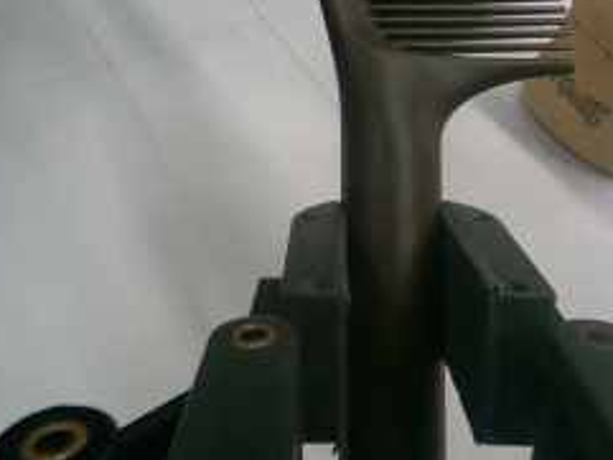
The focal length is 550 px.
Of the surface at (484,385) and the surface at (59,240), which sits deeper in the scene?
Probably the surface at (59,240).

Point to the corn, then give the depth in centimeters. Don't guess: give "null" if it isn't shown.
null

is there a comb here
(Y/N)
Y

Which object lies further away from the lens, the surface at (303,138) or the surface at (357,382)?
The surface at (303,138), it's more distant.

